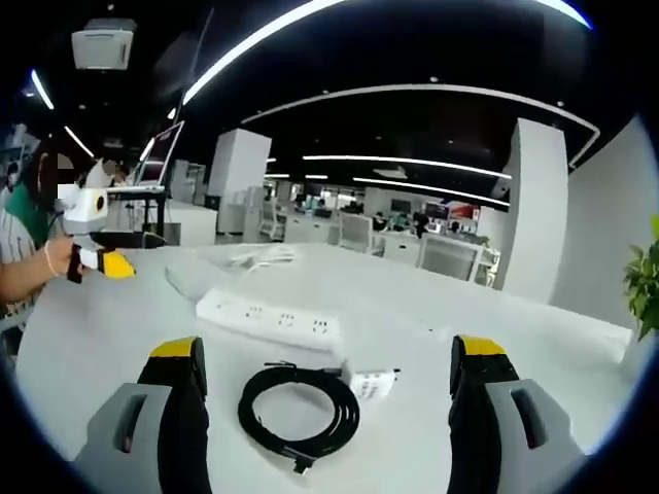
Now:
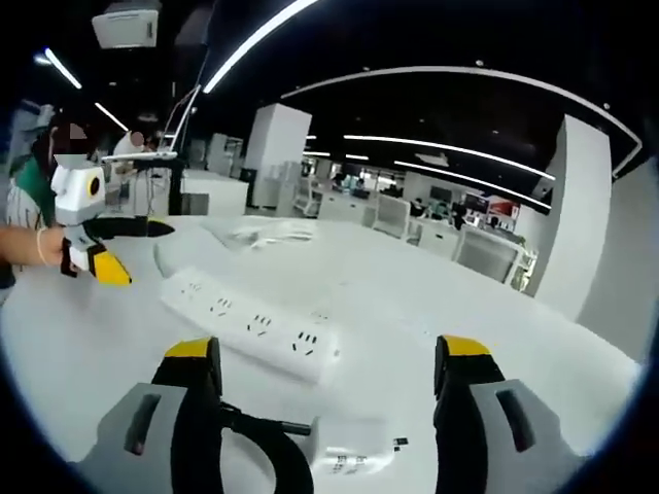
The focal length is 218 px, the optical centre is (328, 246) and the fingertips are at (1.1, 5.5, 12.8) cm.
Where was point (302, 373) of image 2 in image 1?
[320, 347]
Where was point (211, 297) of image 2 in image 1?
[242, 308]
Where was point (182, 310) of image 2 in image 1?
[221, 319]
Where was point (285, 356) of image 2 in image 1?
[306, 339]
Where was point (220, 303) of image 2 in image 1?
[252, 310]
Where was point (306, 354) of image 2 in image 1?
[322, 333]
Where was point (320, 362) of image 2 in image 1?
[332, 338]
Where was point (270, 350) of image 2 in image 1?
[294, 336]
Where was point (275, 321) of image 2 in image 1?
[297, 317]
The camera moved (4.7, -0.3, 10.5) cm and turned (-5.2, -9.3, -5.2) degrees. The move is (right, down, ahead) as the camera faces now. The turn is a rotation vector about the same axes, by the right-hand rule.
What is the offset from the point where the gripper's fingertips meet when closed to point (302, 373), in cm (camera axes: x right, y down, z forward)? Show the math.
In image 1: (320, 347)
Lens distortion: too large to triangulate
Depth ~ 16.6 cm
Right of the camera ~ -2.2 cm
Down from the camera ~ 11.0 cm
From the fingertips = (right, down, depth) - fingertips = (-2.2, 11.0, 16.6) - (1.1, 5.5, 12.8) = (-3.3, 5.5, 3.8) cm
Between the fingers? no
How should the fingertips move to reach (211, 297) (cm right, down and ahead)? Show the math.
In image 1: (242, 308)
Lens distortion: too large to triangulate
Depth ~ 21.2 cm
Right of the camera ~ -12.9 cm
Down from the camera ~ 5.7 cm
From the fingertips = (right, down, depth) - fingertips = (-12.9, 5.7, 21.2) - (1.1, 5.5, 12.8) = (-14.0, 0.2, 8.4) cm
Between the fingers? no
